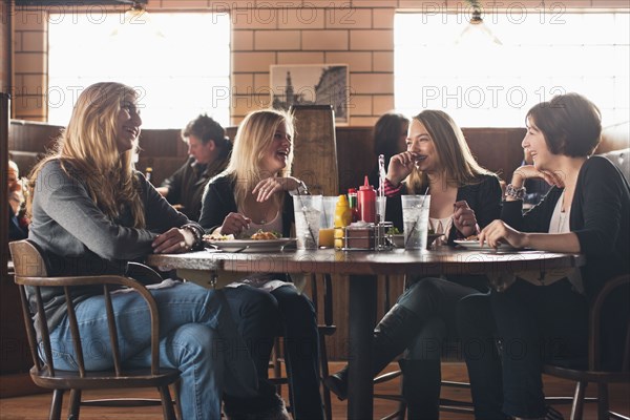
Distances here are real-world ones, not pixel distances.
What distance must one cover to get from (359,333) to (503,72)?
546cm

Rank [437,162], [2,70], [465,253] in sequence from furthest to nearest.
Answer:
1. [2,70]
2. [437,162]
3. [465,253]

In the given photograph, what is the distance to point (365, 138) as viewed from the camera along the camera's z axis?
5.63m

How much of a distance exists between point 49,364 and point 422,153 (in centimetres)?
169

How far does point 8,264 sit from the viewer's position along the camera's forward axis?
169 inches

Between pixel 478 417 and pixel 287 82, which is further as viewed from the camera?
pixel 287 82

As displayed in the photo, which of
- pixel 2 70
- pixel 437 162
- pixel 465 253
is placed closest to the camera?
pixel 465 253

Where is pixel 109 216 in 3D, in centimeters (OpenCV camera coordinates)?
(-63, 2, 250)

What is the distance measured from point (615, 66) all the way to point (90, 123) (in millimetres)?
5893

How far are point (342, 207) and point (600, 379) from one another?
0.89 meters

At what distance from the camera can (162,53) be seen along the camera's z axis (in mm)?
7359

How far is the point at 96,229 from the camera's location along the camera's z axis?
2289 mm

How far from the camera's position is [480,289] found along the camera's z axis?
9.41 ft

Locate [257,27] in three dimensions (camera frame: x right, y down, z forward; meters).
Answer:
(-0.51, -1.62, 7.30)

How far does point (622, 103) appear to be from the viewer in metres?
7.22

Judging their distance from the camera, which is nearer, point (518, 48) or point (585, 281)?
point (585, 281)

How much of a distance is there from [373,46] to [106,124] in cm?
501

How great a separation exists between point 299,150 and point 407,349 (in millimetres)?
2440

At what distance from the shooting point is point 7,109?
13.9 feet

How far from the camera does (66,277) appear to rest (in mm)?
2115

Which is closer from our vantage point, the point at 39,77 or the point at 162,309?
the point at 162,309

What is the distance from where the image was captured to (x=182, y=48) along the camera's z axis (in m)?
7.41

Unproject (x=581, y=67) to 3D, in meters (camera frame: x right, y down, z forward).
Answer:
(2.35, -1.26, 7.25)
